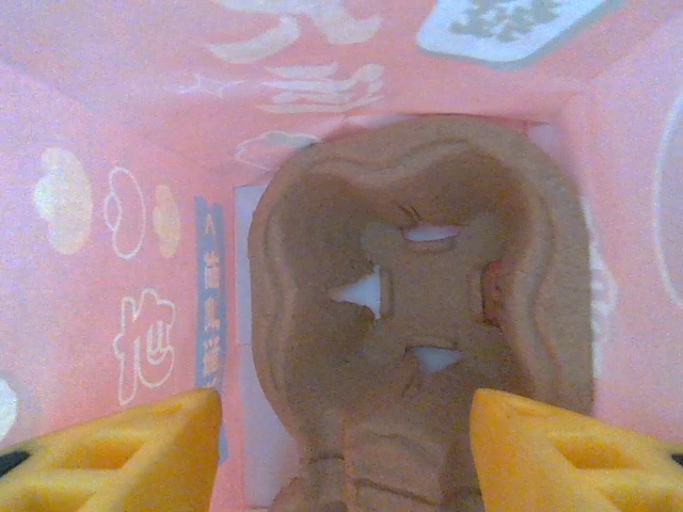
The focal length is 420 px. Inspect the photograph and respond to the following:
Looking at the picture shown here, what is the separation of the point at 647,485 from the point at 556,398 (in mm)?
39

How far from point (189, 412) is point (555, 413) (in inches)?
2.69

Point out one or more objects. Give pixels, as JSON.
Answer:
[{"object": "brown pulp cup carrier", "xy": [416, 320]}]

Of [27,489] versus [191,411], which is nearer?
[27,489]

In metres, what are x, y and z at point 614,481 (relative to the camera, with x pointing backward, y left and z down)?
(-0.058, -0.038, 0.032)

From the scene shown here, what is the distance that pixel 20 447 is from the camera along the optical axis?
2.60 inches

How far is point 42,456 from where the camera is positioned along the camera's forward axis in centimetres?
6.3

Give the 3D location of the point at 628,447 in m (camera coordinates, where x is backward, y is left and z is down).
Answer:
(-0.066, -0.045, 0.031)

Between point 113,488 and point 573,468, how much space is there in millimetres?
65

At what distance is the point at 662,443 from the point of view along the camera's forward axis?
0.067m

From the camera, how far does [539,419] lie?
0.245 ft

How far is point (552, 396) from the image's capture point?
0.317 feet

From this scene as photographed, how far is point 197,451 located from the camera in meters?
0.080

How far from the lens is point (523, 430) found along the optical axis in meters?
0.071

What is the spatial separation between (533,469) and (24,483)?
7.4 cm

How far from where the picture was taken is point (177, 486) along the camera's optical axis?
0.232 feet
